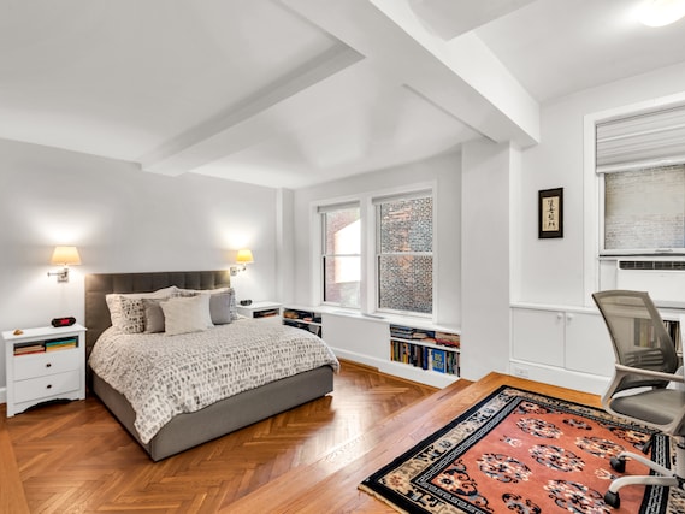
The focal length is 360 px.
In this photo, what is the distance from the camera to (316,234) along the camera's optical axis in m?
5.48

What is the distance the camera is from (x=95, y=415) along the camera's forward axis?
3140 millimetres

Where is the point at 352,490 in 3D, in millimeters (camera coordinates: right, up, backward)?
(51, -1170, -1798)

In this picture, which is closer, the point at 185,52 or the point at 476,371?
the point at 185,52

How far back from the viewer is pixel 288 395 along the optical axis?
10.3ft

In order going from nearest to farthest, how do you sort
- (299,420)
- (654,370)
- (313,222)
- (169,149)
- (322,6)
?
(322,6), (654,370), (299,420), (169,149), (313,222)

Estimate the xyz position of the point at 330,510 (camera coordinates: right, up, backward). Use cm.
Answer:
(-5, -117, -166)

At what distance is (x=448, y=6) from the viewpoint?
5.29ft

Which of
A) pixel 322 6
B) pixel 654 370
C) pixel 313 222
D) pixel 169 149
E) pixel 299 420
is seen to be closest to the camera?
pixel 322 6

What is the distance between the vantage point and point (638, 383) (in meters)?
1.79

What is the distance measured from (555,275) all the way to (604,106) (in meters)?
1.39

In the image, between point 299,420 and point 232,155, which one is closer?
point 299,420

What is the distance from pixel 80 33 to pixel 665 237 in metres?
3.91

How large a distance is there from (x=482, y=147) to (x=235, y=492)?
3.31 m

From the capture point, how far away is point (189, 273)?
4.56m

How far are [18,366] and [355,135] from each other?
11.6 ft

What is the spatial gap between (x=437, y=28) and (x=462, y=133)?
64.7 inches

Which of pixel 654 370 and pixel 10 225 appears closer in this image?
pixel 654 370

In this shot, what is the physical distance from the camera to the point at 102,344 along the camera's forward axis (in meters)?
3.51

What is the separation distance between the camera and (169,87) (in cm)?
246

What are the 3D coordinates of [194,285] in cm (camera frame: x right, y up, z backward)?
(-185, -36, -458)

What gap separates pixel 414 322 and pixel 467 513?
2599mm

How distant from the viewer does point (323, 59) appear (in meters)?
2.09
